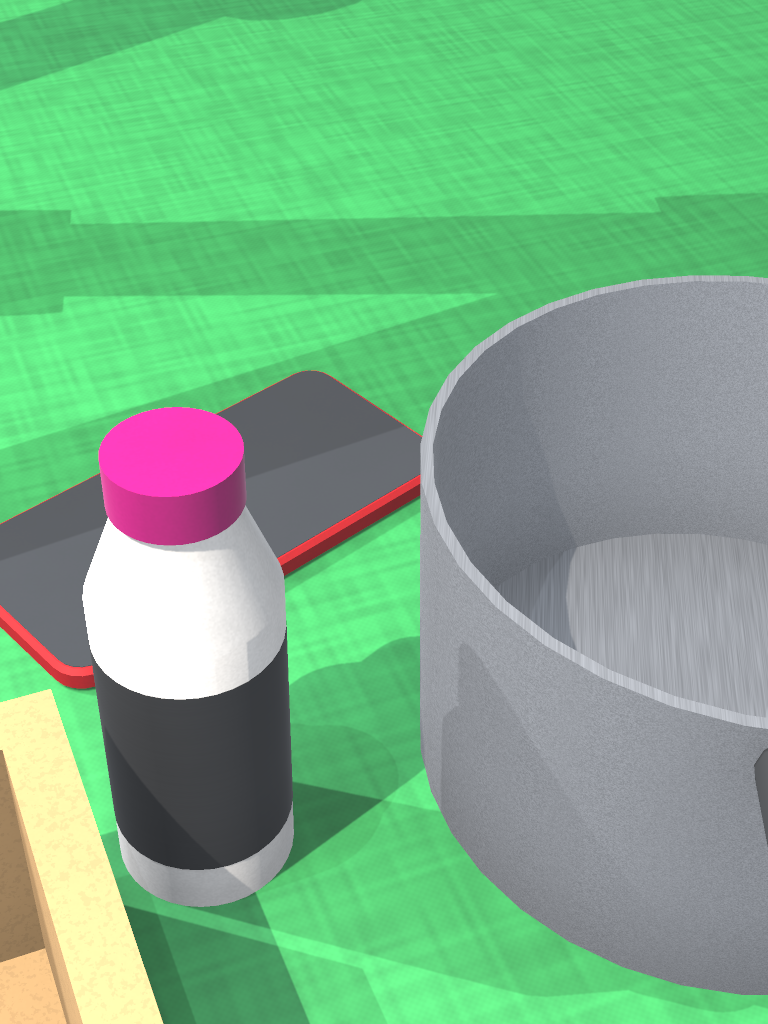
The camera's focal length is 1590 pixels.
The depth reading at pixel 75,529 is 49 centimetres.
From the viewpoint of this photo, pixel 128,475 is 32 centimetres away.
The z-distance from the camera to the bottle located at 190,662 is 34 centimetres.
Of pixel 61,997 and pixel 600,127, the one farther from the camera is pixel 600,127.
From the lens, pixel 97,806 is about 42 centimetres away.
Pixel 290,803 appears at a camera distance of 40 centimetres.
